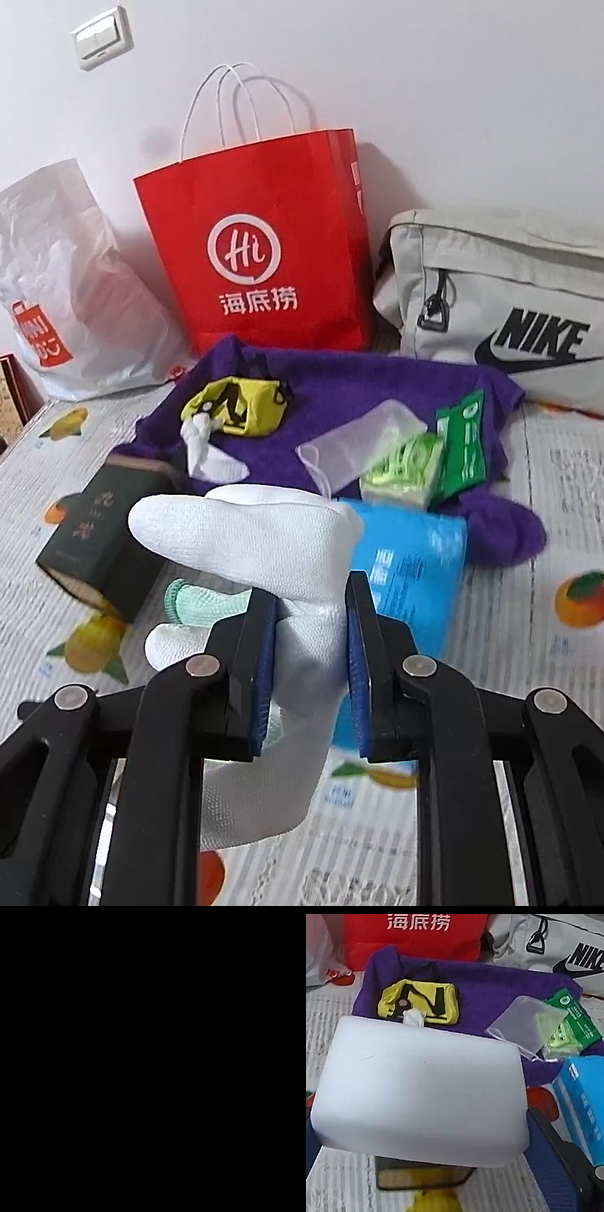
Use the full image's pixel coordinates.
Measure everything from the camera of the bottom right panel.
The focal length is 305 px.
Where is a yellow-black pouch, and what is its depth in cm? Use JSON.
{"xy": [419, 1001], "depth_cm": 41.4}
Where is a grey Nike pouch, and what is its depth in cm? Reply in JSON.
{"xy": [570, 939], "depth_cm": 46.4}
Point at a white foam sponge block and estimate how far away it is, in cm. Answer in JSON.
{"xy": [421, 1088], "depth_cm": 11.1}
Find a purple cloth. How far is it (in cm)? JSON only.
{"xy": [486, 994], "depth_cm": 47.7}
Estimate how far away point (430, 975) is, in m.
0.44
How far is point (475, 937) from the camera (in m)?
0.48
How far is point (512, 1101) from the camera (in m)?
0.11
